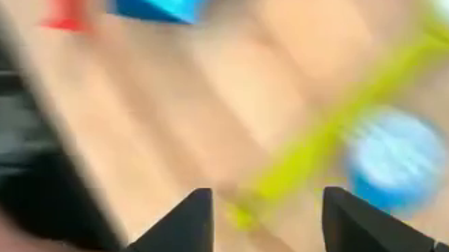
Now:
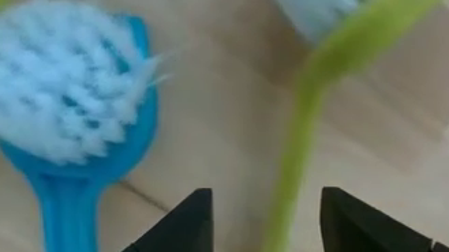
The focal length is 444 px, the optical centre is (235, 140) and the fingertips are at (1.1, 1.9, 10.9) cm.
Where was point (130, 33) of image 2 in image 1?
[433, 136]
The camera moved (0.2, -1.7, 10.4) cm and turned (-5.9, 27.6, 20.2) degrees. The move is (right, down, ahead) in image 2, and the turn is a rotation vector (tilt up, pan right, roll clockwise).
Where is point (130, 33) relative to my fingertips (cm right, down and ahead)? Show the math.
In image 1: (433, 136)
Lens distortion: small
With the camera's turn undone = (433, 136) rotated by (5.9, -27.6, -20.2) degrees = (192, 65)
Disparity in x = 192 - 130 = 62 px
Pixels from centre = 192 - 235 = -43 px
Depth = (focal length * move right - pixels from centre * move ahead) / disparity = (444 * 0.2 - (-43) * 10.4) / 62 = (88.8 - (-447.2)) / 62 = 536 / 62 = 8.6 cm
Right of the camera = (x - centre x) * depth / focal length = (130 - 235) * 8.6 / 444 = -2.0 cm
Down from the camera = (y - centre y) * depth / focal length = (33 - 140) * 8.6 / 444 = -2.1 cm
Offset = (right, down, depth) - fingertips = (-2.0, -2.1, 8.6) - (1.1, 1.9, 10.9) = (-3.1, -4.0, -2.3) cm
Between the fingers? no
